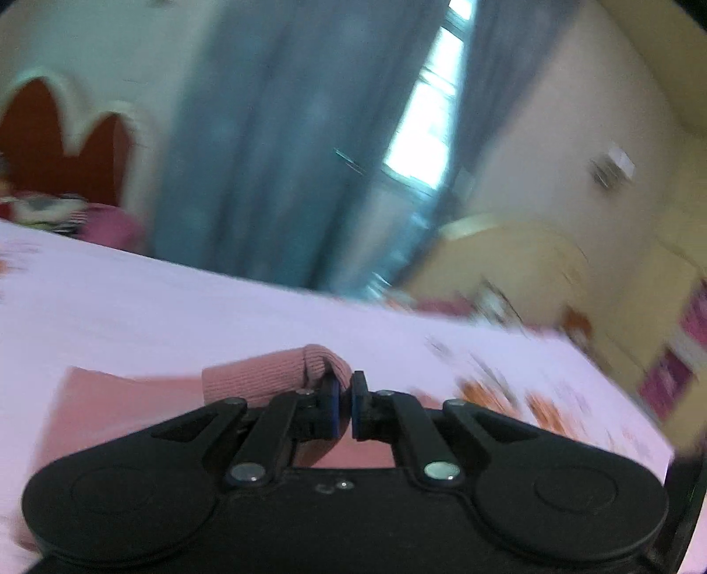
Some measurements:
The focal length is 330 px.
does the camera sit more than 73cm from the point at column 256, row 103
Yes.
does the camera sit more than 80cm from the point at column 135, row 220
Yes.
does the camera sit more than 210cm from the point at column 136, row 160
No.
does the camera sit more than 260cm from the point at column 320, row 259
No.
does the camera sit more than 200cm from the point at column 141, row 204
No.
does the camera sit more than 120cm from the point at column 353, row 320
No.
The point at column 319, row 96 is how far from the camera? Tell me briefly.
Depth: 108.7cm.
